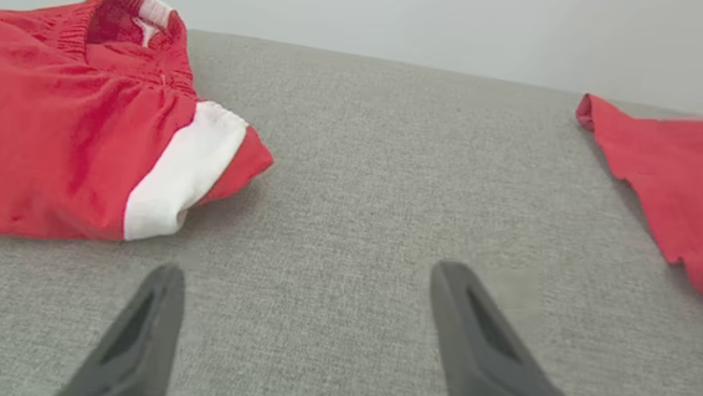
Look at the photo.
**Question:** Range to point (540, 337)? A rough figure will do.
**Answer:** It's 21 cm away.

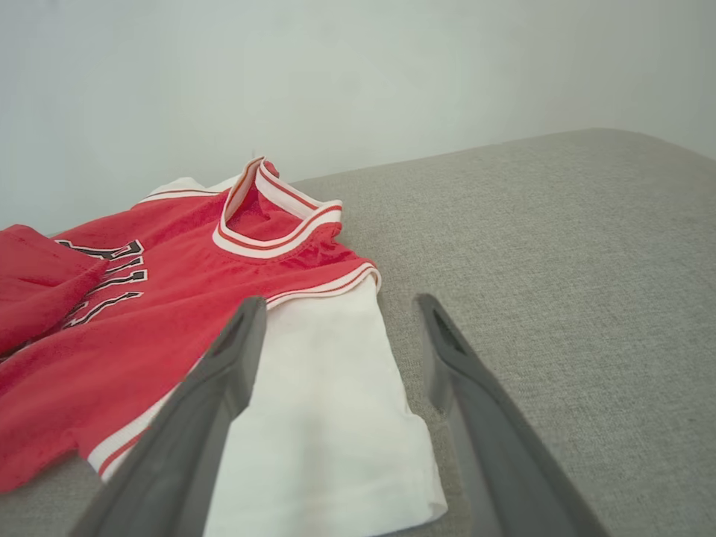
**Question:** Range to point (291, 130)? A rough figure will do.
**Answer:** It's 56 cm away.

